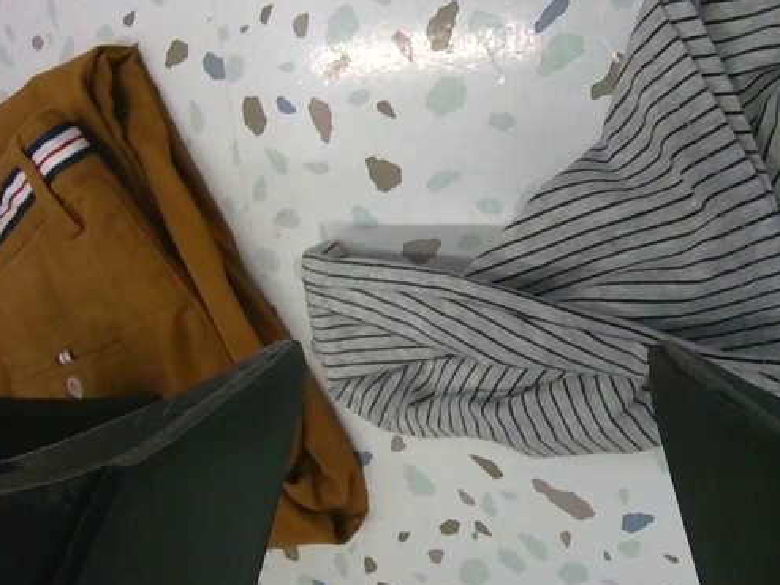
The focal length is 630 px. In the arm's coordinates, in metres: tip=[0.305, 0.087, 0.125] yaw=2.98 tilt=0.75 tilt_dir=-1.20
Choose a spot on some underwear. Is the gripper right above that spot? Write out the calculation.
Underwear: pixel (625, 249)
Going straight down, the gripper lands at: (581, 266)
Error right in the picture ≈ 0.016 m
Error up in the picture ≈ 0.009 m
Picture right, in the arm's axes = (cos(yaw), sin(yaw)) = (cos(2.98), sin(2.98)) = (-0.987, 0.161)
Picture up, in the arm's axes = (-sin(yaw), cos(yaw)) = (-0.161, -0.987)
Move = error right * picture right + error up * picture up = 0.016 * (-0.987, 0.161) + 0.009 * (-0.161, -0.987) = (-0.017, -0.006) m
New position = tip + move = (0.305, 0.087) + (-0.017, -0.006) = (0.288, 0.081) m
Distance to move = sqrt((-0.017)^2 + (-0.006)^2) = 0.018 m
Lined up (within 0.02 m)? 0.018 < 0.02, so yes
